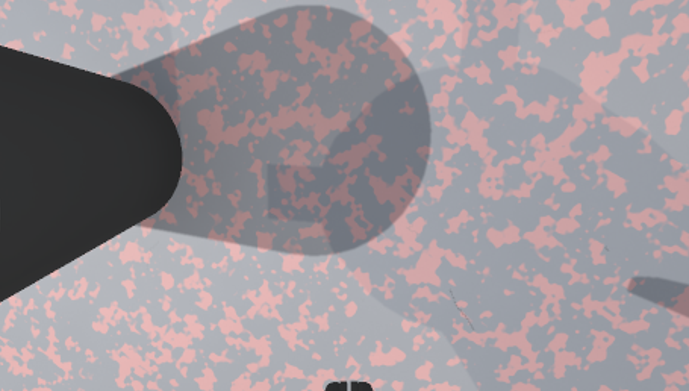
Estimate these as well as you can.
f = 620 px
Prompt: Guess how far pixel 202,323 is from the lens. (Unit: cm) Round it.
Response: 24 cm

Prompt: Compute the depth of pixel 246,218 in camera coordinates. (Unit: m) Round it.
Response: 0.23 m

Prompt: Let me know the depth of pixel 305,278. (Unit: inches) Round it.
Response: 9 in

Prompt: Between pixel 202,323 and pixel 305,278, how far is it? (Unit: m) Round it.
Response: 0.05 m

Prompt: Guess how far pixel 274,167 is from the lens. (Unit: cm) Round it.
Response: 23 cm

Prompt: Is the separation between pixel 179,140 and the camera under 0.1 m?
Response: no

